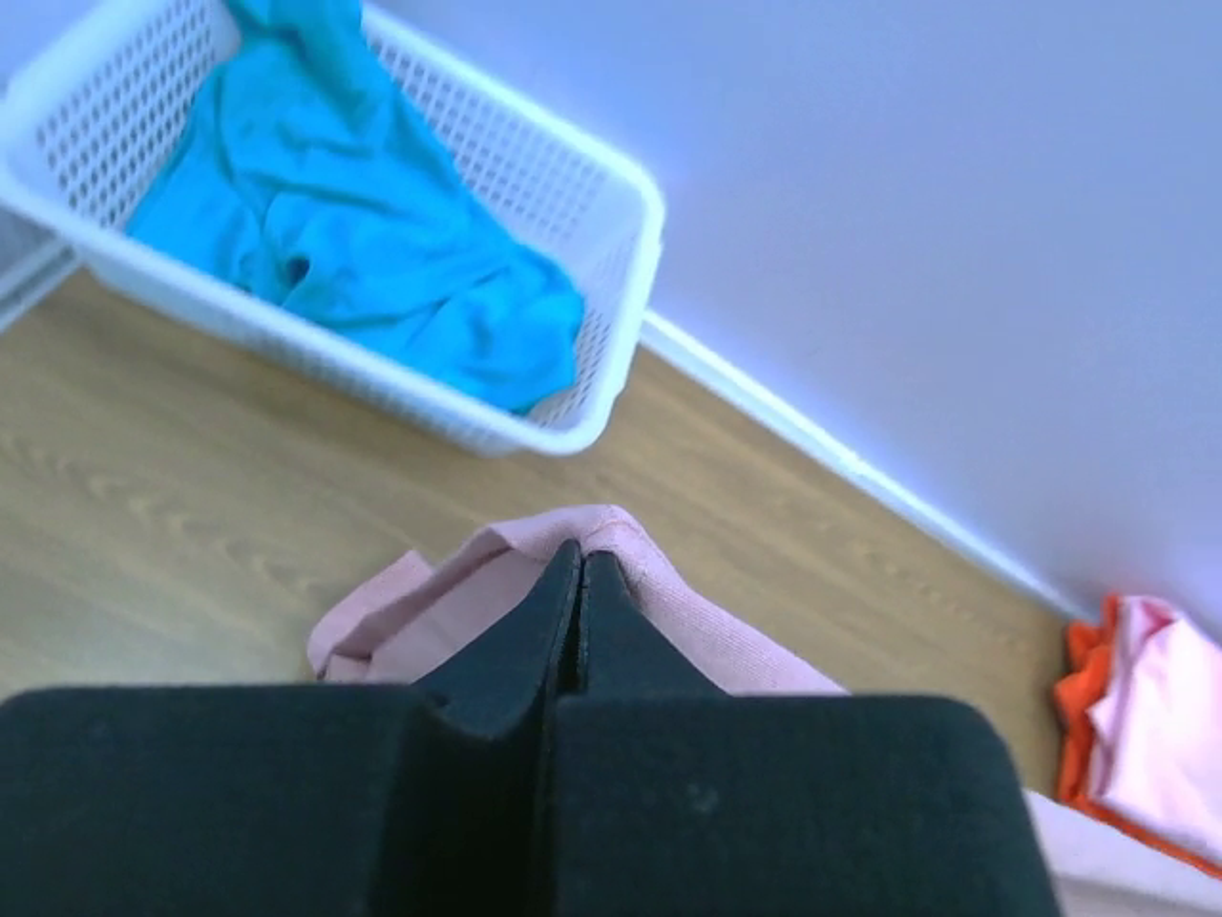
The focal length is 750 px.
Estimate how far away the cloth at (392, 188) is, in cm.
50.1
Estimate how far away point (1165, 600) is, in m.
0.710
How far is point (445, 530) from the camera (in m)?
0.492
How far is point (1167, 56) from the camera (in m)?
0.390
